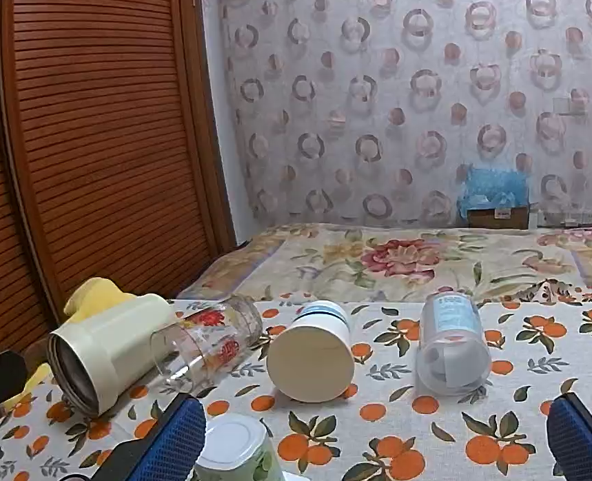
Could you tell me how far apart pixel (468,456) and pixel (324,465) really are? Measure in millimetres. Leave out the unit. 100
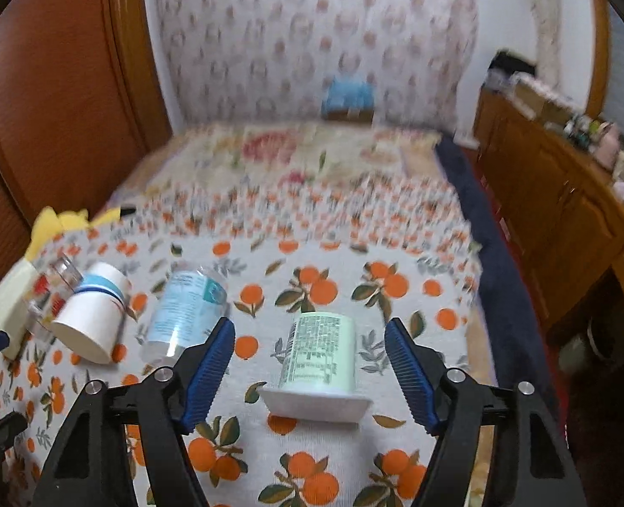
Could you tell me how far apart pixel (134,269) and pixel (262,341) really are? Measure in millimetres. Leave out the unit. 192
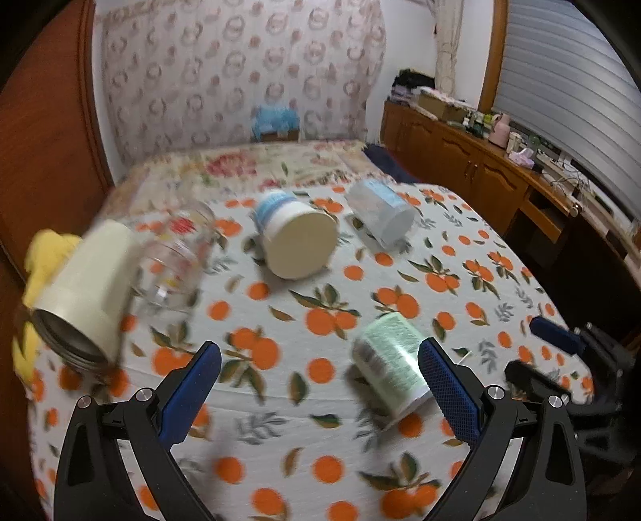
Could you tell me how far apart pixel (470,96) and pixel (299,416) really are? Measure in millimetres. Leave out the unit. 2263
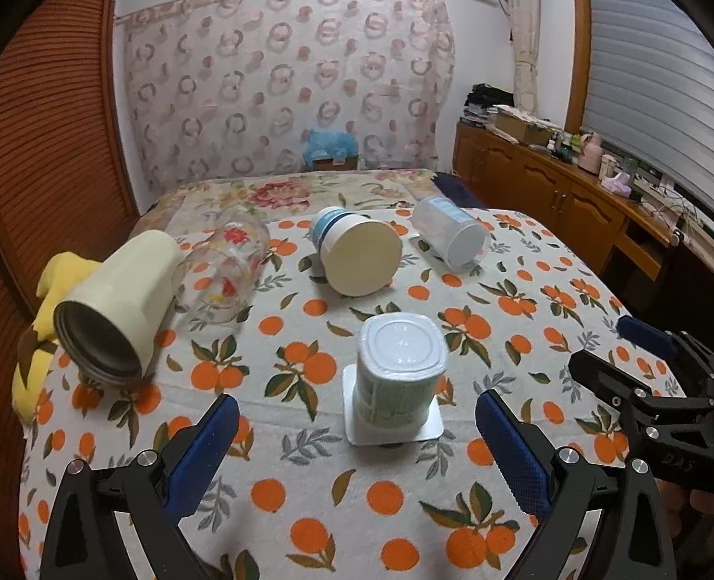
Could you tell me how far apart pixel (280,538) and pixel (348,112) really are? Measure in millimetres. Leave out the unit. 2193
